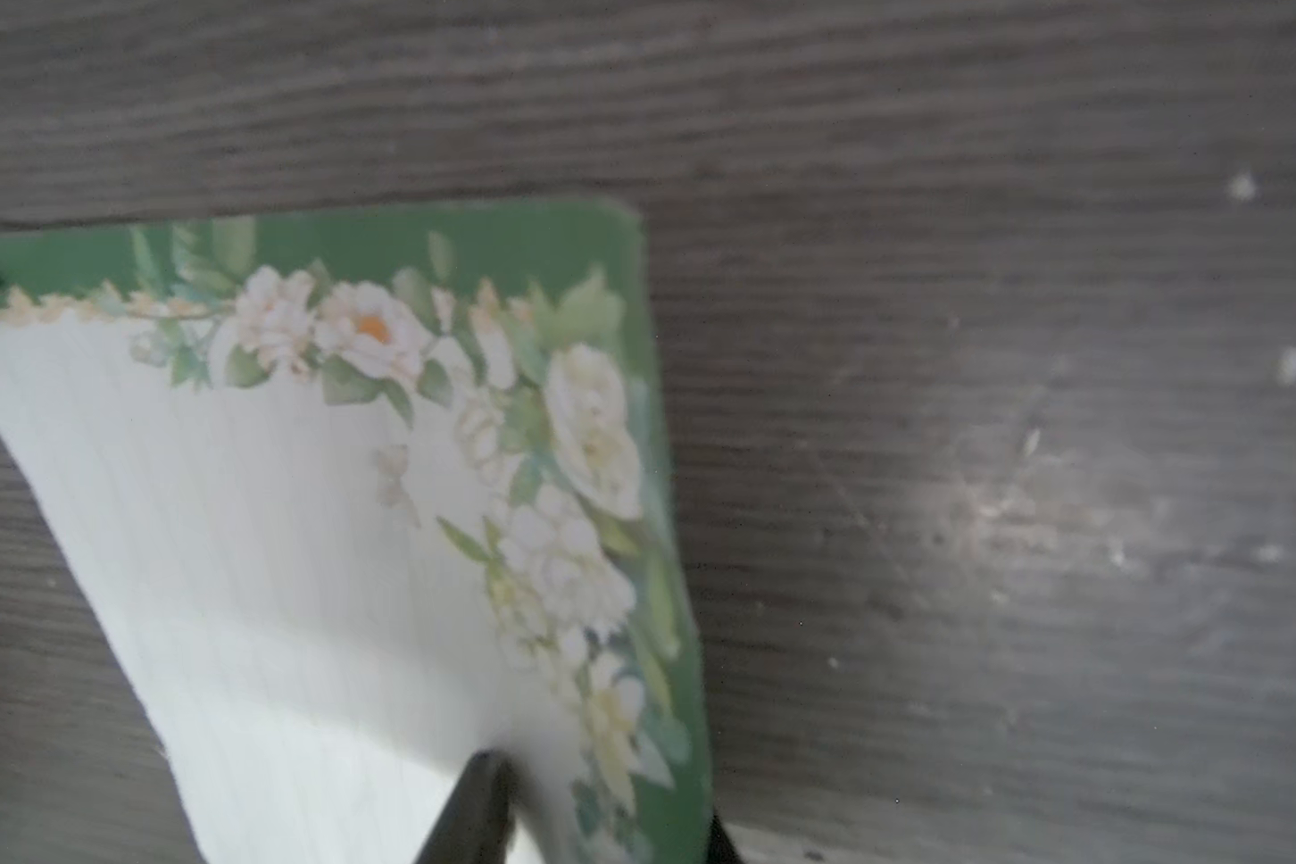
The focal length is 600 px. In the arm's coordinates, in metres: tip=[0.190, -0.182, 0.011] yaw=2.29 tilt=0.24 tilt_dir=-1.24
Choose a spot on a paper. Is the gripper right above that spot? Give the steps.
Paper: at (327, 419)
Spot straight below the gripper: (565, 784)
Error right in the image ≈ -0.029 m
Error up in the image ≈ 0.058 m
Image right, in the arm's axes = (cos(yaw), sin(yaw)) = (cos(2.29), sin(2.29)) = (-0.659, 0.752)
Image up, in the arm's axes = (-sin(yaw), cos(yaw)) = (-0.752, -0.659)
Move = error right × image right + error up × image up = -0.029 × (-0.659, 0.752) + 0.058 × (-0.752, -0.659) = (-0.025, -0.060) m
Goal = tip + move = (0.190, -0.182) + (-0.025, -0.060) = (0.165, -0.242) m
Distance to move = √((-0.025)² + (-0.060)²) = 0.065 m
Lined up (within 0.02 m)? 0.065 ≥ 0.02, so no
